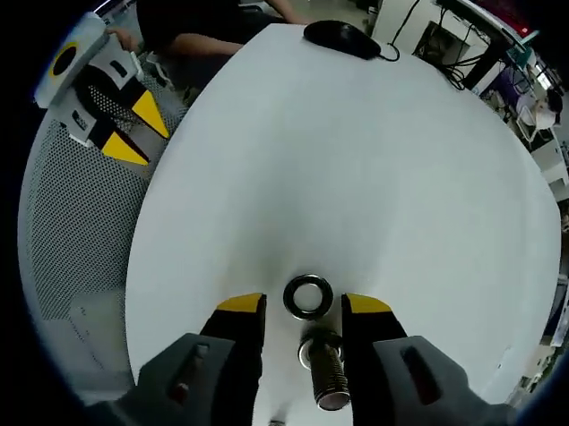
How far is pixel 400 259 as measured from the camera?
0.416ft

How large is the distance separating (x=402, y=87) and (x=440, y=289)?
0.763 ft

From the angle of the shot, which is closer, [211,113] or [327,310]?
[327,310]

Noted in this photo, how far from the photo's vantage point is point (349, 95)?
16.1 cm

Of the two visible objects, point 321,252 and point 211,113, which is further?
point 211,113

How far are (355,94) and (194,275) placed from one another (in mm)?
230

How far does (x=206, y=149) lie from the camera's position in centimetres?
15.9

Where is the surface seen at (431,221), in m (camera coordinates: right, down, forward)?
(0.129, 0.008, 0.130)

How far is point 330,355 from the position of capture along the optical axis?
0.089 metres

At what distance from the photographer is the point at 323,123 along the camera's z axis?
155 mm

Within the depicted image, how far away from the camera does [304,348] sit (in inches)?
4.32

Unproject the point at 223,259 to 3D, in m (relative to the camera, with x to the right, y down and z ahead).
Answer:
(-0.047, 0.036, 0.137)

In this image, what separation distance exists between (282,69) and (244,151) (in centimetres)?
12.2

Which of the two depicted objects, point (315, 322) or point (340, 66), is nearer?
point (315, 322)

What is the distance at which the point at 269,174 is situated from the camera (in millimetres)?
148

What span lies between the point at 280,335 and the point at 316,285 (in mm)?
49

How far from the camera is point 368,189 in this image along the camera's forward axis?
5.51 inches

